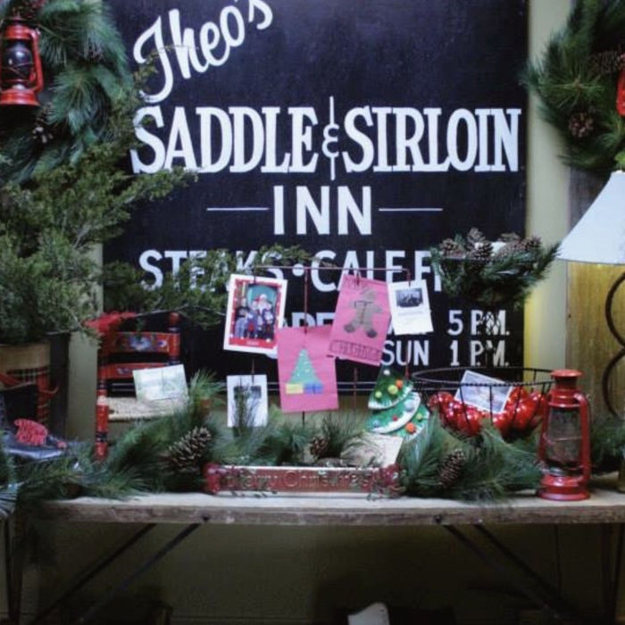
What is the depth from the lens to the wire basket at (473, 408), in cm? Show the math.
Edges: (412, 379), (550, 382)
Real size across the view ≈ 30.9 cm
Apparent size = sqrt((550 - 412)^2 + (382 - 379)^2) = 138 px
Focal length ≈ 1040 px
Depth = focal length * real size / apparent size = 1040 * 30.9 / 138 = 232.9 cm
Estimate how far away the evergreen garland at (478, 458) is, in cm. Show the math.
Edges: (398, 458), (540, 468)
Real size across the view ≈ 29.5 cm
Apparent size = sqrt((540 - 398)^2 + (468 - 458)^2) = 142 px
Depth = focal length * real size / apparent size = 1040 * 29.5 / 142 = 216.1 cm
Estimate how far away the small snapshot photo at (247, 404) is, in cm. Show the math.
Edges: (247, 374), (247, 426)
Real size across the view ≈ 12.3 cm
Apparent size = 426 - 374 = 52 px
Depth = focal length * real size / apparent size = 1040 * 12.3 / 52 = 246.0 cm
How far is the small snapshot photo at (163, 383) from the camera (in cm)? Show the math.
Edges: (134, 387), (186, 381)
Real size across the view ≈ 12.4 cm
Apparent size = sqrt((186 - 134)^2 + (387 - 381)^2) = 52 px
Depth = focal length * real size / apparent size = 1040 * 12.4 / 52 = 248.0 cm
